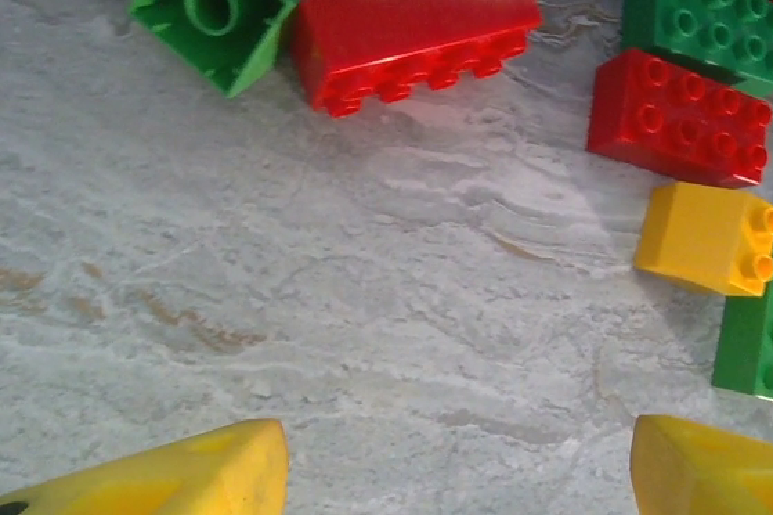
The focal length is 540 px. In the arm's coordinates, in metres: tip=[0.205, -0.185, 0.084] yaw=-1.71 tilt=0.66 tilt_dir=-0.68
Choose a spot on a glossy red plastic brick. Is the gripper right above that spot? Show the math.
Glossy red plastic brick: pixel (382, 39)
Where the gripper would land: (366, 389)
Offset right in the picture ≈ -0.006 m (measured parallel to the ground, though from here the point appears right of the landing spot)
Offset up in the picture ≈ 0.090 m
Picture right, in the arm's axes = (cos(yaw), sin(yaw)) = (cos(-1.71), sin(-1.71)) = (-0.139, -0.990)
Picture up, in the arm's axes = (-sin(yaw), cos(yaw)) = (0.990, -0.139)
Move = offset right · picture right + offset up · picture up = -0.006 · (-0.139, -0.990) + 0.090 · (0.990, -0.139) = (0.090, -0.007) m
New position = tip + move = (0.205, -0.185) + (0.090, -0.007) = (0.295, -0.192) m
Length of the move = √(0.090² + (-0.007)²) = 0.090 m
Lined up (within 0.02 m)? 0.090 ≥ 0.02, so no
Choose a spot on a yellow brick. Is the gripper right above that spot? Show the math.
Yellow brick: pixel (708, 237)
Where the gripper would land: (366, 389)
Offset right in the picture ≈ 0.108 m
Offset up in the picture ≈ 0.048 m
Picture right, in the arm's axes = (cos(yaw), sin(yaw)) = (cos(-1.71), sin(-1.71)) = (-0.139, -0.990)
Picture up, in the arm's axes = (-sin(yaw), cos(yaw)) = (0.990, -0.139)
Move = offset right · picture right + offset up · picture up = 0.108 · (-0.139, -0.990) + 0.048 · (0.990, -0.139) = (0.033, -0.114) m
New position = tip + move = (0.205, -0.185) + (0.033, -0.114) = (0.238, -0.299) m
Length of the move = √(0.033² + (-0.114)²) = 0.119 m
Lined up (within 0.02 m)? 0.119 ≥ 0.02, so no
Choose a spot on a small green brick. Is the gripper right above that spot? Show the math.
Small green brick: pixel (772, 348)
Where the gripper would land: (366, 389)
Offset right in the picture ≈ 0.142 m
Offset up in the picture ≈ 0.009 m
Picture right, in the arm's axes = (cos(yaw), sin(yaw)) = (cos(-1.71), sin(-1.71)) = (-0.139, -0.990)
Picture up, in the arm's axes = (-sin(yaw), cos(yaw)) = (0.990, -0.139)
Move = offset right · picture right + offset up · picture up = 0.142 · (-0.139, -0.990) + 0.009 · (0.990, -0.139) = (-0.011, -0.142) m
New position = tip + move = (0.205, -0.185) + (-0.011, -0.142) = (0.194, -0.327) m
Length of the move = √((-0.011)² + (-0.142)²) = 0.142 m
Lined up (within 0.02 m)? 0.142 ≥ 0.02, so no
